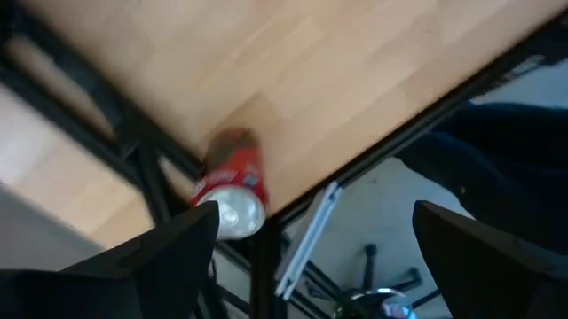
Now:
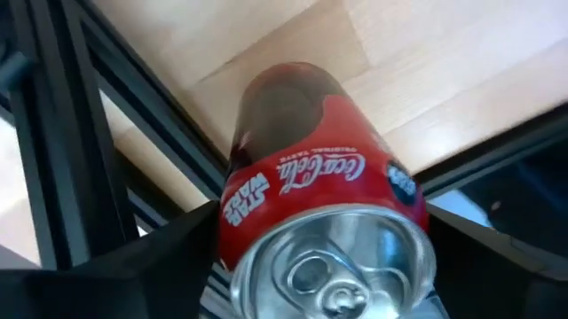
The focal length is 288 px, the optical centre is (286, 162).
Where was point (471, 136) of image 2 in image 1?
[353, 151]
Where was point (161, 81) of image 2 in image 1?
[179, 143]
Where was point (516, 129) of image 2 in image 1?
[377, 145]
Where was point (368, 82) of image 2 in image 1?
[286, 131]
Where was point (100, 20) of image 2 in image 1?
[150, 121]
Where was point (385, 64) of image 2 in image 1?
[292, 121]
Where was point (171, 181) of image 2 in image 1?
[188, 196]
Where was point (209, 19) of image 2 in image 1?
[200, 113]
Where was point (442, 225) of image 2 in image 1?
on the gripper
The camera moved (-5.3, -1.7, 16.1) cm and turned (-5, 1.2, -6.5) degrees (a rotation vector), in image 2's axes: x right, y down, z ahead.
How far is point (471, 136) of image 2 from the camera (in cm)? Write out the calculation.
Same point in image 1: (353, 151)
Lens distortion: small
Corrected for the turn = (353, 151) rotated by (5, -1.2, 6.5) degrees = (349, 133)
Disparity in x = 349 - 471 = -122 px
Pixels from centre = 349 - 286 = 63 px
Depth = (focal length · move right - pixels from centre · move ahead) / disparity = (288 · (-5.3) - 63 · 16.1) / (-122) = (-1526.4 - 1014.3) / (-122) = -2540.7 / (-122) = 20.8 cm
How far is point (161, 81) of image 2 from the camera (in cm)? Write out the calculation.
Same point in image 1: (179, 143)
Lens distortion: small
Corrected for the turn = (179, 143) rotated by (5, -1.2, 6.5) degrees = (175, 105)
Disparity in y = 105 - 81 = 24 px
Pixels from centre = 105 - 162 = -57 px
Depth = (focal length · move down - pixels from centre · move ahead) / disparity = (288 · (-1.7) - (-57) · 16.1) / 24 = (-489.6 - (-917.7)) / 24 = 428.1 / 24 = 17.8 cm
